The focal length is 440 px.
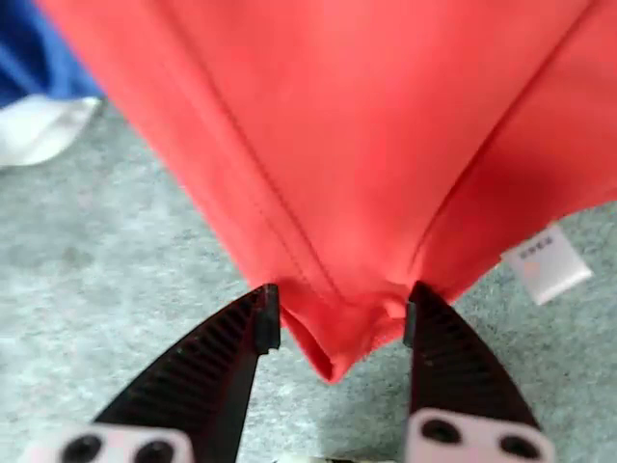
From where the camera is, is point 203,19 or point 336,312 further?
point 336,312

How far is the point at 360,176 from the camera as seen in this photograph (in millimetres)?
127

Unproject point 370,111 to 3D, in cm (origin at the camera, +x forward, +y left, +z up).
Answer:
(11.9, -2.0, 3.1)

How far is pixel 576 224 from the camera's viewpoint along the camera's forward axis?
14.5 cm

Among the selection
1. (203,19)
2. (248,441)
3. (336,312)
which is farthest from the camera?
(248,441)

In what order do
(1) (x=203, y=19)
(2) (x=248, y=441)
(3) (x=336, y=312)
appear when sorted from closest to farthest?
(1) (x=203, y=19), (3) (x=336, y=312), (2) (x=248, y=441)

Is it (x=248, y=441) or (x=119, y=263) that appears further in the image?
(x=248, y=441)

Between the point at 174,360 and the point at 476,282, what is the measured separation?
10.8 centimetres

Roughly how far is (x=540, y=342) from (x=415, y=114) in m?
0.106

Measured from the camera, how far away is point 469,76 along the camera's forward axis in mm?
117

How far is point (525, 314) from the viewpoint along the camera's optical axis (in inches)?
6.31

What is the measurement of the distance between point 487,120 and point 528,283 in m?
0.064

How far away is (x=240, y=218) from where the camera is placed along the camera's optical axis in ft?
0.445

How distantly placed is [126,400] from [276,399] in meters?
0.103

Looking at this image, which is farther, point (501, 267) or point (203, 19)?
point (501, 267)

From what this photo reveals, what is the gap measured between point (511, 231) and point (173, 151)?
104mm

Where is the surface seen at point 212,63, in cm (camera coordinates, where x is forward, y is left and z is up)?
(11.5, 2.2, 4.2)

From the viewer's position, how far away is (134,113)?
4.68 inches

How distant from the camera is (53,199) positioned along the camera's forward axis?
0.132m

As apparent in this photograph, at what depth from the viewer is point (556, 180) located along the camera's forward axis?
129 mm

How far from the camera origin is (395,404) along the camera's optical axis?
0.585 ft

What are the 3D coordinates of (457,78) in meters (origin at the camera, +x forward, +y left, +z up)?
(0.117, -0.042, 0.039)

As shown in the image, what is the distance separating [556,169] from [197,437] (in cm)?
11.8
